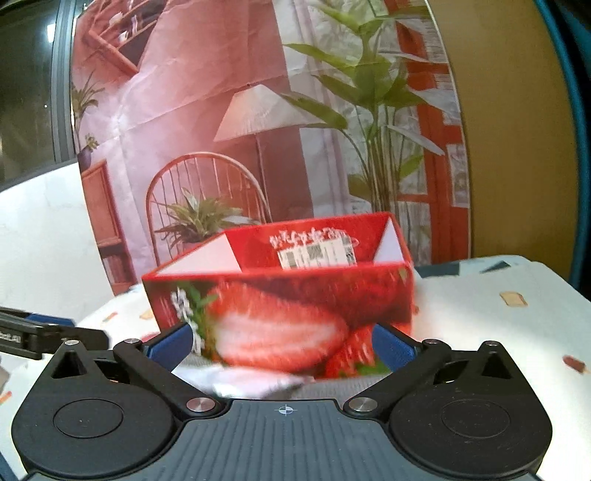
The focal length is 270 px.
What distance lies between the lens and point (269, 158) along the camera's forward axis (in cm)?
65.3

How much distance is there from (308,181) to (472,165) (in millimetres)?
407

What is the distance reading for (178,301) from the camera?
1.010 ft

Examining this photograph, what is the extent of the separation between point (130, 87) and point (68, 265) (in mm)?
828

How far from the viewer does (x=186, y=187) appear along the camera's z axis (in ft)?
2.429

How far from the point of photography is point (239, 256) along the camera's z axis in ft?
1.721

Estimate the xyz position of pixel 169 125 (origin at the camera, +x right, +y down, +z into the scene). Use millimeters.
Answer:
(-327, -382, 685)

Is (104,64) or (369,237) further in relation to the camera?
(104,64)

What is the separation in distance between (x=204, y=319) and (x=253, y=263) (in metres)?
0.228

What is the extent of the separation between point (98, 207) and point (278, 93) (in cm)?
76.5

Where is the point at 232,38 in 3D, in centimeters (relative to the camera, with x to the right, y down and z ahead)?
(-13.2, -57.7, 55.0)

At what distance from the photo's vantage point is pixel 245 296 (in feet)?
0.893

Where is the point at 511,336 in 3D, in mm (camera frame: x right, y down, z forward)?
(284, 97, 245)

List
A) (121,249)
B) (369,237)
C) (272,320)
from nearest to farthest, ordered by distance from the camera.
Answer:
(272,320) → (369,237) → (121,249)

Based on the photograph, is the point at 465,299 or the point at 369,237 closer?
the point at 465,299

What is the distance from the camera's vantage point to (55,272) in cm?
94.0

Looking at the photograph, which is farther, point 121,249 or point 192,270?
point 121,249

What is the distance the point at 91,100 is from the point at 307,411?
1164 millimetres

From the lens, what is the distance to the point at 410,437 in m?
0.043

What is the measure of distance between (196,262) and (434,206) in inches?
21.05

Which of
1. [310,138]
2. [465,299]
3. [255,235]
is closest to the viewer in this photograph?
[465,299]

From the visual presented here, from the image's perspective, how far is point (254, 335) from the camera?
0.942 feet

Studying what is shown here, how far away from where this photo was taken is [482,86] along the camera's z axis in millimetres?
423
